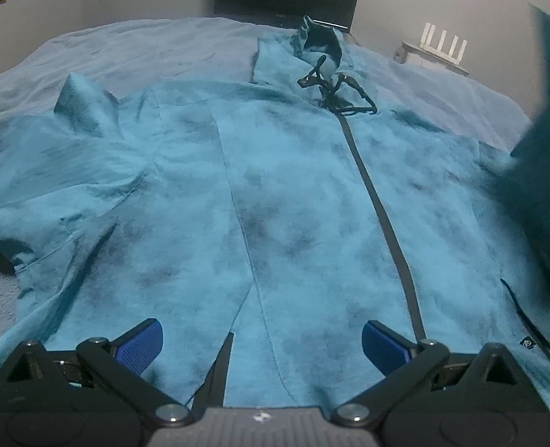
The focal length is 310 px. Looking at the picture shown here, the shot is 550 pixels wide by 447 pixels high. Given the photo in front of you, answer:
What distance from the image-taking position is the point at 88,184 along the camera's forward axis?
0.774ft

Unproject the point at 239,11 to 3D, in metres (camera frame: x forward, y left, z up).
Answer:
(1.382, 0.173, 1.159)

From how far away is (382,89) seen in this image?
2.108ft

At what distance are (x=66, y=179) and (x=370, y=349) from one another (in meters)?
0.280

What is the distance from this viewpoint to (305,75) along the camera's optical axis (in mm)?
483

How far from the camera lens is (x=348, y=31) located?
1.380 m

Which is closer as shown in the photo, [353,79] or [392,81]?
[353,79]

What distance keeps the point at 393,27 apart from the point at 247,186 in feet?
5.468

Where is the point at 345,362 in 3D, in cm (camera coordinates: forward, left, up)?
(20.6, -5.3, -10.1)

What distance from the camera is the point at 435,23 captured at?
1.291 meters

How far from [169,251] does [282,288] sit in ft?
0.314

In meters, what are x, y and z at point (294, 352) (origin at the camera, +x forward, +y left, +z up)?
(0.207, -0.015, -0.092)

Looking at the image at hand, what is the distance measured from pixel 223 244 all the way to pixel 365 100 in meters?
0.386

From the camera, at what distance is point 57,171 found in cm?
24.0

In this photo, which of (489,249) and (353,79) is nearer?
(489,249)

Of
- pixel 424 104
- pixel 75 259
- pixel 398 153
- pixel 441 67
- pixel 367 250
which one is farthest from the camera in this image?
pixel 441 67

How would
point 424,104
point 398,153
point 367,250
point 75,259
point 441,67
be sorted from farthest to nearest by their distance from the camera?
point 441,67, point 424,104, point 398,153, point 367,250, point 75,259

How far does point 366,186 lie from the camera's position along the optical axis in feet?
1.149

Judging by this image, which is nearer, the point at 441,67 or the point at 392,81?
the point at 392,81

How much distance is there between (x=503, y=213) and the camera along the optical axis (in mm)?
353

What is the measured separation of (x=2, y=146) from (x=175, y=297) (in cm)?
30.4

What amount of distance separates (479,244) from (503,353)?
28.8 cm

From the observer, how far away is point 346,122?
1.435 feet
